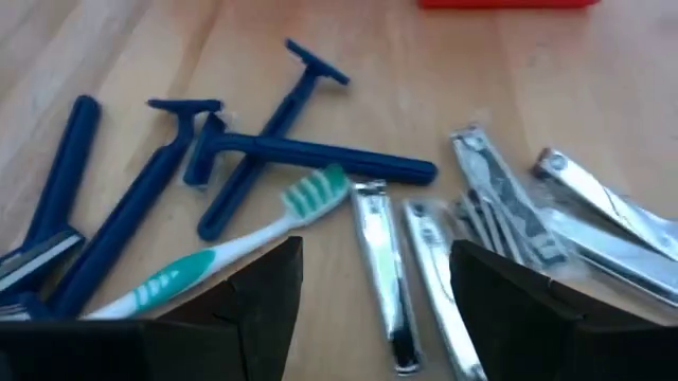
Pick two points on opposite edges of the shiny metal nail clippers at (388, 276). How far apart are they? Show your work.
Real size: about 1.3 cm
Opposite edges: (373, 280), (404, 274)
Apparent size = sqrt((404 - 373)^2 + (280 - 274)^2) = 32 px
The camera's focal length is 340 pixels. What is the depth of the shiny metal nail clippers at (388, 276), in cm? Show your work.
Depth = focal length * real size / apparent size = 340 * 1.3 / 32 = 13.8 cm
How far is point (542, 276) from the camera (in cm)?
7.6
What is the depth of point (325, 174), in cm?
15.3
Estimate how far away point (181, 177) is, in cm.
16.4
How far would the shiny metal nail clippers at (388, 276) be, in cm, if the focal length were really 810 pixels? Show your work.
Depth = focal length * real size / apparent size = 810 * 1.3 / 32 = 32.9 cm
